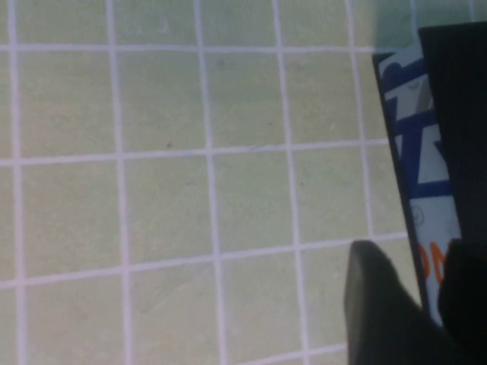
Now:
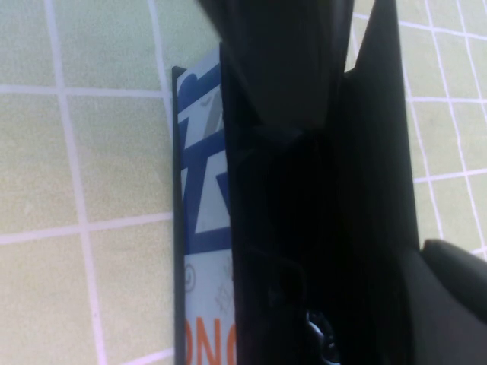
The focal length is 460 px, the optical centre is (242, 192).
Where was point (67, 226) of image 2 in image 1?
[352, 141]
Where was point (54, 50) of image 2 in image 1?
[347, 21]
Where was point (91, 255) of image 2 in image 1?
[365, 161]
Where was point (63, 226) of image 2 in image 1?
[350, 141]
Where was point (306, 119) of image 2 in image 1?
out of view
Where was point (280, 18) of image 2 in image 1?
out of view
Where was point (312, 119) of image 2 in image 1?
out of view
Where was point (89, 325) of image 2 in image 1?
[363, 206]
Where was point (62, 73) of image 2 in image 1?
[351, 37]
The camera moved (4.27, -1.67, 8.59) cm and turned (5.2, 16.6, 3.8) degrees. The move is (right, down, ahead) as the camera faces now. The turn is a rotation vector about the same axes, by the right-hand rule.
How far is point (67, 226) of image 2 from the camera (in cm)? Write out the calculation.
Same point in image 1: (352, 141)
Lens distortion: small
With the camera's turn undone = (352, 141) rotated by (-5.2, -16.6, -3.8) degrees = (214, 181)
Shift in x = 214 − 67 = 147 px
Pixels from centre = 214 − 242 = -28 px
Depth = (focal length × move right − pixels from centre × move ahead) / shift = (460 × 4.27 − (-28) × 8.59) / 147 = (1964.2 − (-240.52)) / 147 = 2204.72 / 147 = 15.0 cm
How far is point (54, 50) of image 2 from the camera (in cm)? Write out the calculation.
Same point in image 1: (347, 21)
Lens distortion: small
With the camera's turn undone = (347, 21) rotated by (-5.2, -16.6, -3.8) degrees = (201, 68)
Shift in x = 201 − 54 = 147 px
Pixels from centre = 201 − 242 = -41 px
Depth = (focal length × move right − pixels from centre × move ahead) / shift = (460 × 4.27 − (-41) × 8.59) / 147 = (1964.2 − (-352.19)) / 147 = 2316.39 / 147 = 15.8 cm
